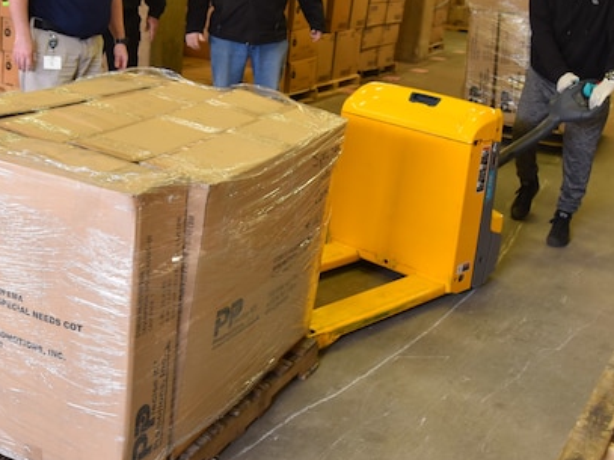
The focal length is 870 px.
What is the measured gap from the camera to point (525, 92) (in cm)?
516

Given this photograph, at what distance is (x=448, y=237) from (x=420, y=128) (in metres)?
0.51

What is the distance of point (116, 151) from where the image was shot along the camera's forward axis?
2328 millimetres

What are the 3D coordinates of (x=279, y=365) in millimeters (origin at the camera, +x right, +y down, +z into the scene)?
(-98, 477, 3097)

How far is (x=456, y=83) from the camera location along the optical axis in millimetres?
9674

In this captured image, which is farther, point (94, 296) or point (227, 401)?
point (227, 401)

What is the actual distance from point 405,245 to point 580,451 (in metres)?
1.93

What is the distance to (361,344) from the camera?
3.59m

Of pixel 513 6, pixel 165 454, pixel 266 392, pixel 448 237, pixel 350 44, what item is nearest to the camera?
pixel 165 454

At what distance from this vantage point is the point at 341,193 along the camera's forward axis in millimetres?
4155

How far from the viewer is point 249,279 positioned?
2587 mm

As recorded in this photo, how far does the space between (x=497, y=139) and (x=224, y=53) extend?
7.13 ft

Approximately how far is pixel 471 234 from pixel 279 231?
1.53 m

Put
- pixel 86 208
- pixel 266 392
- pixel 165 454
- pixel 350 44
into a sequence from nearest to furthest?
pixel 86 208
pixel 165 454
pixel 266 392
pixel 350 44

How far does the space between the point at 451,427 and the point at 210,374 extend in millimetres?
986

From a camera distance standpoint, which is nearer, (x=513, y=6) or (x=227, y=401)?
(x=227, y=401)

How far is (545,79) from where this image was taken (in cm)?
501

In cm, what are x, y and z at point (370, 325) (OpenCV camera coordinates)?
(26, 40, 372)

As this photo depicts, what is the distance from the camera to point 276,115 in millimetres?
2907

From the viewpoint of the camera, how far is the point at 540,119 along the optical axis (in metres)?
5.18

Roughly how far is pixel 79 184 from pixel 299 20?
232 inches

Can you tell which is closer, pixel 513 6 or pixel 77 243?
pixel 77 243

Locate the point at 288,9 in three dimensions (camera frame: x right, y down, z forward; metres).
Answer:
(-0.16, -1.91, 7.45)
